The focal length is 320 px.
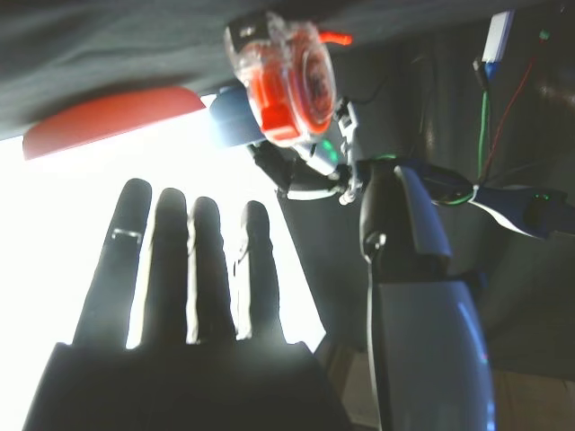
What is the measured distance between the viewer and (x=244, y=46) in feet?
0.343

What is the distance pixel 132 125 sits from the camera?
0.154 meters

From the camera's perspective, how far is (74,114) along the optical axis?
0.151 meters

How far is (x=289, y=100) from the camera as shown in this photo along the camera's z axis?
0.115 meters

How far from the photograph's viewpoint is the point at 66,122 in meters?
0.152

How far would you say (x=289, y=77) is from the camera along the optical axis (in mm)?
112

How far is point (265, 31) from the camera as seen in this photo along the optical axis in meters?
0.101
